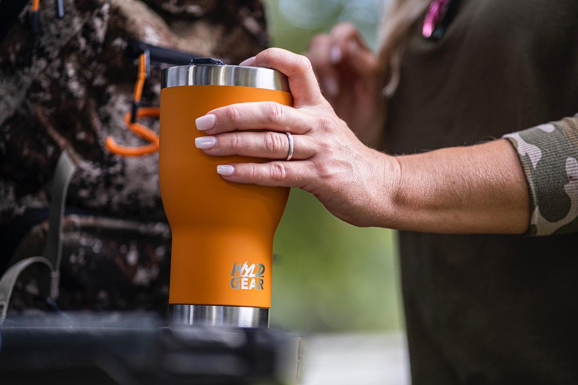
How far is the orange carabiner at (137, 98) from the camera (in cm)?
122.5
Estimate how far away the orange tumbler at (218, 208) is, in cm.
103.6
